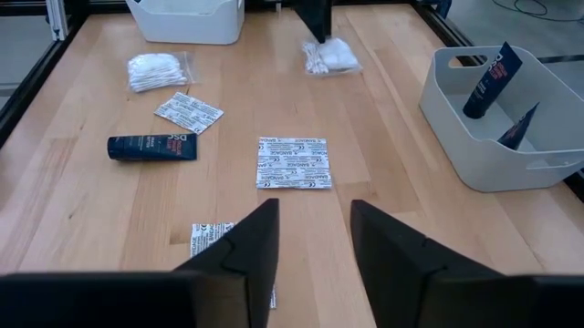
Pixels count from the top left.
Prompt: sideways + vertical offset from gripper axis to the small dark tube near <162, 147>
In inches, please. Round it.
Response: Left by 7 in / down by 2 in.

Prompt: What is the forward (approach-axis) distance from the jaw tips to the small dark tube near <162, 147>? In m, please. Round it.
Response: 0.26 m.

